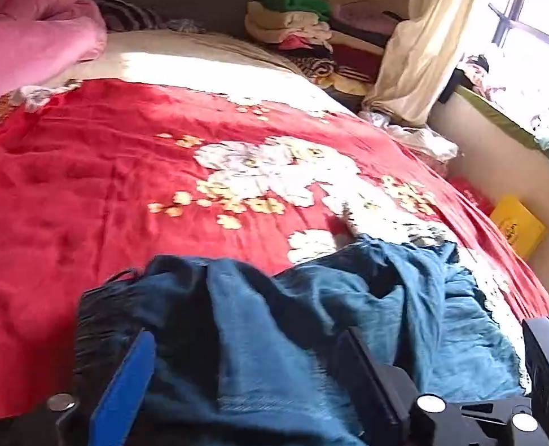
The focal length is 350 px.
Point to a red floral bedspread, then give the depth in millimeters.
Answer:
[87,206], 308 millimeters

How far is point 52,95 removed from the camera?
477mm

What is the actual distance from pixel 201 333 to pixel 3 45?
2.168 feet

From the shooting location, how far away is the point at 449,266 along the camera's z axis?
398mm

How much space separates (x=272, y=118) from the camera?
679 mm

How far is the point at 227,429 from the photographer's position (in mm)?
151

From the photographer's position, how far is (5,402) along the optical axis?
14.2 cm

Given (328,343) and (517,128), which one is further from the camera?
(517,128)

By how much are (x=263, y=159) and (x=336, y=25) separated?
1709 millimetres

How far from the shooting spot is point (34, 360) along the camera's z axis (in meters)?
0.172

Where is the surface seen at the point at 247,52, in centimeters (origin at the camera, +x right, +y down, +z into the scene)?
(-10.7, -77.0, 142.9)

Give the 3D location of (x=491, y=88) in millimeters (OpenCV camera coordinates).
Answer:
(1376, -865, 1762)

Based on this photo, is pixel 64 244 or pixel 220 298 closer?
pixel 220 298

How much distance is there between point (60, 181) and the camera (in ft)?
1.042

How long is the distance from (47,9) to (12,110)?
94.4 cm

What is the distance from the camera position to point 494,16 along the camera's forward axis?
6.434 ft

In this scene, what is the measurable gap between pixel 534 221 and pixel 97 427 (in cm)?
174.0

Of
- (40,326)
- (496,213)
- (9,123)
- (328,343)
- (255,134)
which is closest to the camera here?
(40,326)
